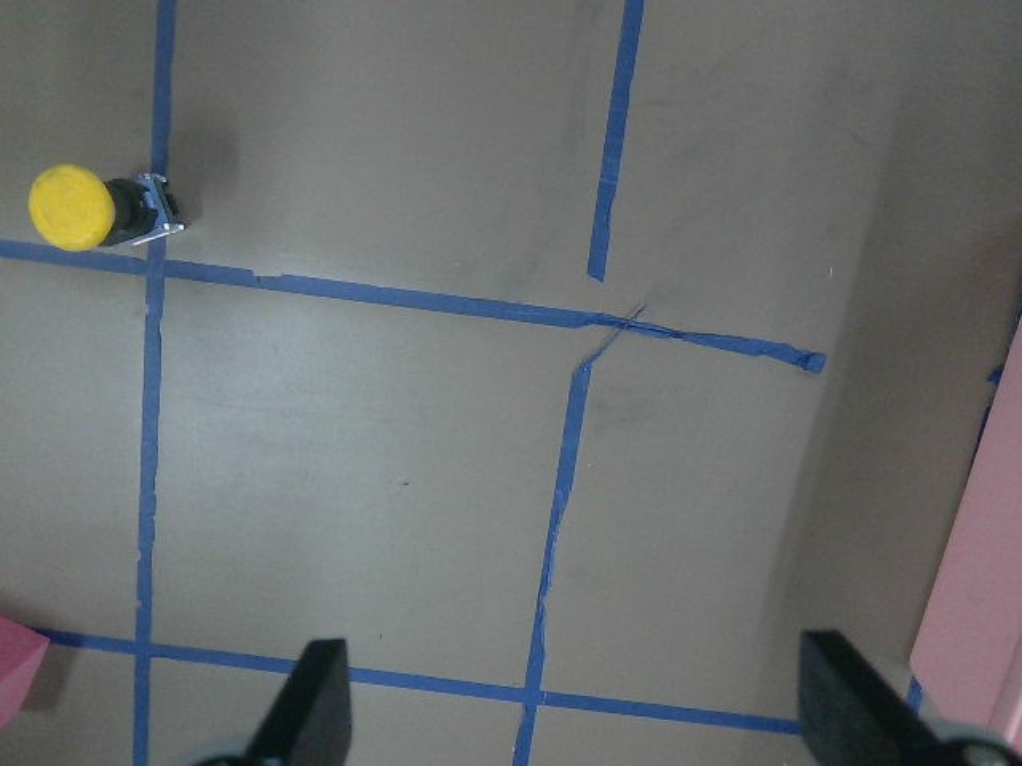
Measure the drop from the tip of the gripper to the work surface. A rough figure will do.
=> The drop is 269 mm.
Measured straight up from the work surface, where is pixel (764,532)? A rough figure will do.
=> Its height is 0 mm.
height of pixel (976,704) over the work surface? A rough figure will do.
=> It's 72 mm up.
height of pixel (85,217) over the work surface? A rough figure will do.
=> Its height is 75 mm.
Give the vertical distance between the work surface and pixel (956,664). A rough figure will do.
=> It's 46 mm up.
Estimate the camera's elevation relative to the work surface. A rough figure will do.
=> It's 415 mm up.
